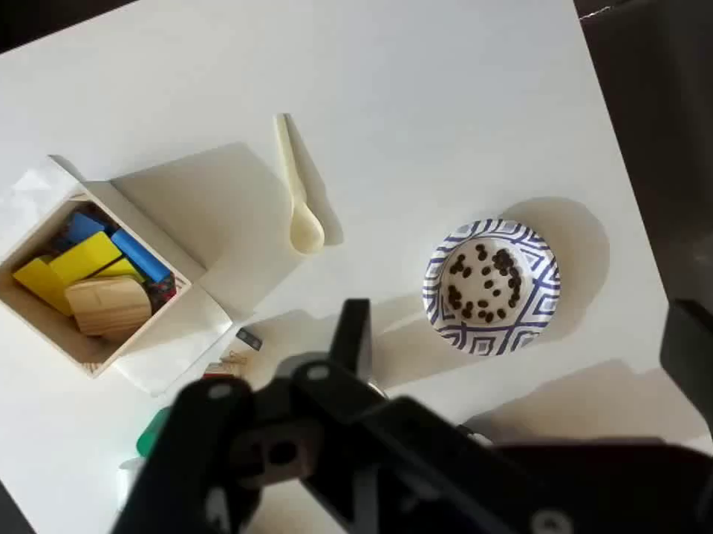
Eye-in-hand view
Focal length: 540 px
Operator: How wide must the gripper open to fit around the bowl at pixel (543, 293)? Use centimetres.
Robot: 15.1 centimetres
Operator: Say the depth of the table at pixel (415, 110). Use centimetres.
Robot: 57.2 centimetres
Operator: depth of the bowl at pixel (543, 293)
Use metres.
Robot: 0.600 metres
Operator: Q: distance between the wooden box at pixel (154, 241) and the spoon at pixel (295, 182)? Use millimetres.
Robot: 147 millimetres
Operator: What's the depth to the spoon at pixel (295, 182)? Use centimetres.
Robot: 56.4 centimetres
